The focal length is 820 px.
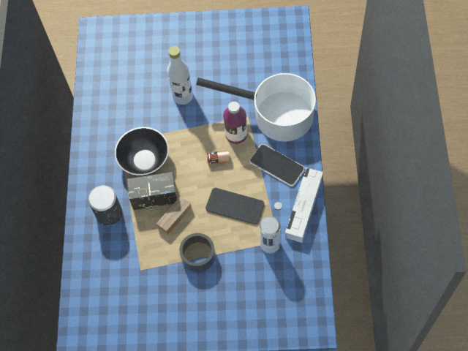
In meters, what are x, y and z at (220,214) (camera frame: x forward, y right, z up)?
(2.230, -0.037, -0.106)

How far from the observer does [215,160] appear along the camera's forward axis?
2.28 m

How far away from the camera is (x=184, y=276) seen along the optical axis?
216.5 centimetres

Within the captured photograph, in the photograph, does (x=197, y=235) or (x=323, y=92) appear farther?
(x=323, y=92)

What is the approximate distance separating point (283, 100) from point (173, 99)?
0.32 meters

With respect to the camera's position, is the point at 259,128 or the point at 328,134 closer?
the point at 259,128

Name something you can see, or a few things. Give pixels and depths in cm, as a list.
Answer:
- phone (235, 205): 223.7 cm
- can (105, 205): 214.4 cm

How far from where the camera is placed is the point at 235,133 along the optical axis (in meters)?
2.27

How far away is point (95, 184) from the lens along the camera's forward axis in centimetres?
229.5

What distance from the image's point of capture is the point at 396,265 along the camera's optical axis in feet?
7.20

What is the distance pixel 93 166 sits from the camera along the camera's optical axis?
2.32m

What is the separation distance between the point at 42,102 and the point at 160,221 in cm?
63.9

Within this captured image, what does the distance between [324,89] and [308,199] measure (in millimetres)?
1029

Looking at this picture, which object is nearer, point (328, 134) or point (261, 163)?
point (261, 163)

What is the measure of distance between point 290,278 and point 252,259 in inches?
4.49

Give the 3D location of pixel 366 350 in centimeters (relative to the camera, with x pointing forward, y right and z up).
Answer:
(269.8, 43.7, -57.6)

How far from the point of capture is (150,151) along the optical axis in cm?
232.7

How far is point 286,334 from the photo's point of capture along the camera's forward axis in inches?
82.04
